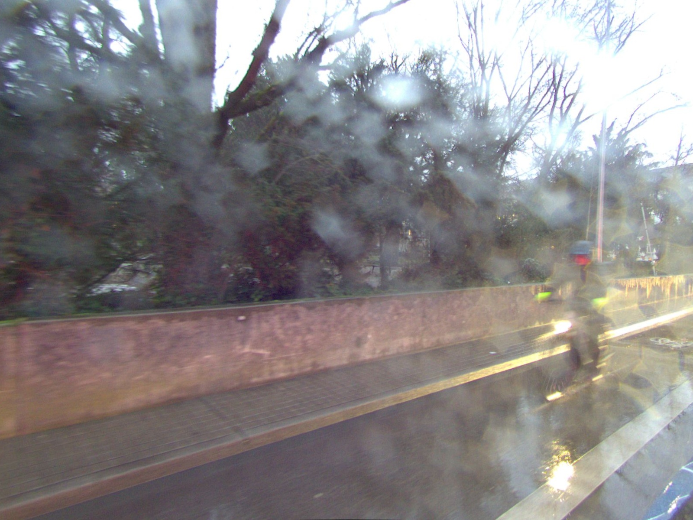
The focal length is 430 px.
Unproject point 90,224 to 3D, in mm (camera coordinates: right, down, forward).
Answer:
(-3481, -470, 5873)

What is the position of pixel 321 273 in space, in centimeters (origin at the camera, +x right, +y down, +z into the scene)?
(-41, 21, 699)

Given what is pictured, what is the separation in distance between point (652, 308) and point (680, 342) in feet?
15.0

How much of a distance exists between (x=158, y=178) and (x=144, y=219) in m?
1.27

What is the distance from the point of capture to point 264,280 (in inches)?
254

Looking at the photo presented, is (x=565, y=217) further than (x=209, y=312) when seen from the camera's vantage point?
Yes

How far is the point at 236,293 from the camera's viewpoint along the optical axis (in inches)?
264

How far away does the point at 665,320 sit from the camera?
10.4 m

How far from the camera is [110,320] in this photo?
17.3 feet

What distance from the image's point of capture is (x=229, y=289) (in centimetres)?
629

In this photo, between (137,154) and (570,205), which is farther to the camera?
(570,205)

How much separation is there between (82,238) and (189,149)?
9.29ft

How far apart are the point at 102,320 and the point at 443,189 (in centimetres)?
588

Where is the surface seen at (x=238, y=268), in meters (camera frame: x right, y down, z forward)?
(-1.72, 0.13, 6.89)

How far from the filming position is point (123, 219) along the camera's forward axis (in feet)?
17.8

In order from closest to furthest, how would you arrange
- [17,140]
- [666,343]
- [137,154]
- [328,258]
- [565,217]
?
[17,140], [137,154], [328,258], [666,343], [565,217]

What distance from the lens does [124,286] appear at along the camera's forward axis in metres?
6.75

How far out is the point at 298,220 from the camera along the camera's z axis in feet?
20.9

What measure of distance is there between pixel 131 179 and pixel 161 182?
0.76 m

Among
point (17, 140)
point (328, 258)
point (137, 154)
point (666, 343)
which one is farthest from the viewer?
point (666, 343)

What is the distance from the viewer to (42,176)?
17.7 ft

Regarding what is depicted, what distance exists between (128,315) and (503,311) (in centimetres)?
599

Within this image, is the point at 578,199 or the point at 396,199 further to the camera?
the point at 578,199
